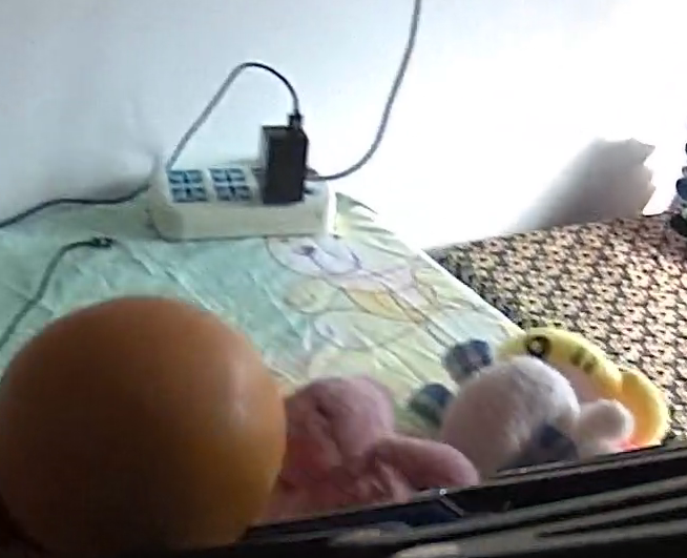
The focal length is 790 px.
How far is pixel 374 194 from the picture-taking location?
0.956 meters

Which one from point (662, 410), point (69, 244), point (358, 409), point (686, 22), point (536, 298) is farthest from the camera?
point (686, 22)

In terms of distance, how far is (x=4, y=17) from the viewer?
1.962ft

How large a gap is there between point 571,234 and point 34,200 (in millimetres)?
770

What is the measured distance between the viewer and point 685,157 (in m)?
1.354

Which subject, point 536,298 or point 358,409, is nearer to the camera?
point 358,409

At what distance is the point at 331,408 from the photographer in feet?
1.135

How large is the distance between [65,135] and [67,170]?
0.123 ft

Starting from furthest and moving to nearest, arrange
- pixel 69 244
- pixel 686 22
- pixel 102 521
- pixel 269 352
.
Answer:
pixel 686 22 → pixel 69 244 → pixel 269 352 → pixel 102 521

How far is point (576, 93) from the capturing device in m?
1.101

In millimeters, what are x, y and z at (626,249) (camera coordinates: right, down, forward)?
(426, -55, 1125)

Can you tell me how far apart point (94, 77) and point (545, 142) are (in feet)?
2.211

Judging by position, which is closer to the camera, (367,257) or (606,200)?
(367,257)

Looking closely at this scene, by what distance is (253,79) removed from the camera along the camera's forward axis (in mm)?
785

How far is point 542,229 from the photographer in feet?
3.793

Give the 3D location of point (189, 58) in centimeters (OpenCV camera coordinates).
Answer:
(-14.5, -21.8, 73.0)

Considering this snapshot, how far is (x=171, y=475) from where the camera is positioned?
12.1 centimetres

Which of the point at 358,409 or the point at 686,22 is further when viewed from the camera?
the point at 686,22

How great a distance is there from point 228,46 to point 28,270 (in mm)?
297

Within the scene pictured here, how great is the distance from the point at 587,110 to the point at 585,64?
0.256ft

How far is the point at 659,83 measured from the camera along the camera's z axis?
1221mm

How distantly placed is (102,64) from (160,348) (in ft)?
2.037

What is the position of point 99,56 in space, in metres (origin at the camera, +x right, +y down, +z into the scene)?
(-0.218, -0.210, 0.672)
